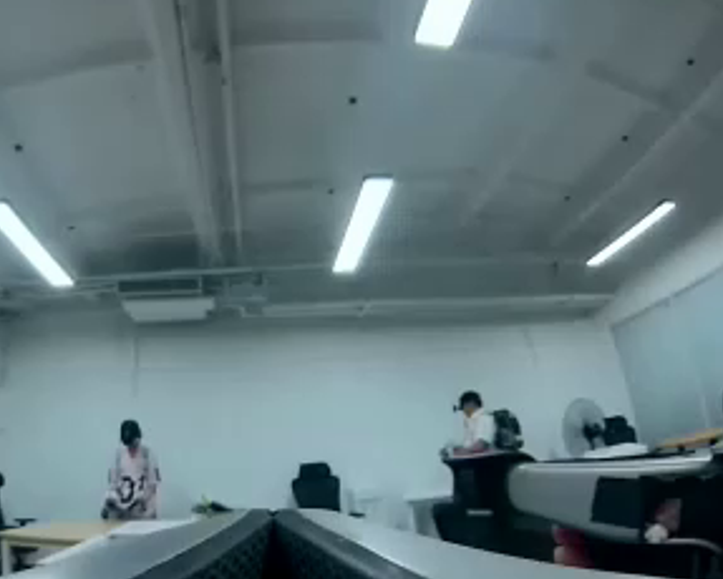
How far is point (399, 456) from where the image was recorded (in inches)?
160.81

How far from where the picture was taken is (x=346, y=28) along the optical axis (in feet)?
7.630

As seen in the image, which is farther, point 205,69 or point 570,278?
point 570,278

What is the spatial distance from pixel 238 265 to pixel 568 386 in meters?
4.621

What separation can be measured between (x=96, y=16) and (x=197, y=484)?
4085mm

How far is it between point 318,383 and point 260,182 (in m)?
2.270

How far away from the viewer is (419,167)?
3.774 meters

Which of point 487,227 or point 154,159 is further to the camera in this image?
point 487,227

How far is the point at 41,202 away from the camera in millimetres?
2596

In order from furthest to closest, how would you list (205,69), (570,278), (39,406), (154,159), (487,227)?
(570,278), (487,227), (39,406), (154,159), (205,69)

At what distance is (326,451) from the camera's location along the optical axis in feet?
12.776

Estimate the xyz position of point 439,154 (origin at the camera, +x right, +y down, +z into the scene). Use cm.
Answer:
(76.9, -128.1, 367.4)

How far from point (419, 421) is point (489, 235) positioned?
2.600m

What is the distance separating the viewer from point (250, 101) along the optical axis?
2.642m

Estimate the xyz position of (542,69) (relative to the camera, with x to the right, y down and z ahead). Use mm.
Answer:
(1556, -1801, 2966)

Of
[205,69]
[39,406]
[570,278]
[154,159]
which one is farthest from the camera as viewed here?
[570,278]

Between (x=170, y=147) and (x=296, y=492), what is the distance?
3388mm

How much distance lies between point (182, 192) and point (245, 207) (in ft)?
2.287

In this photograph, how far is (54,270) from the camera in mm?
2538

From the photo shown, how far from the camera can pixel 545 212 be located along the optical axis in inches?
194.85

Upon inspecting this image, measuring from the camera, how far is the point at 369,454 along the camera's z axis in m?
4.005

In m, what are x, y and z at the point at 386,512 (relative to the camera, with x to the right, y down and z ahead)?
(0.364, 2.376, 3.776)

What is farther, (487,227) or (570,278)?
(570,278)
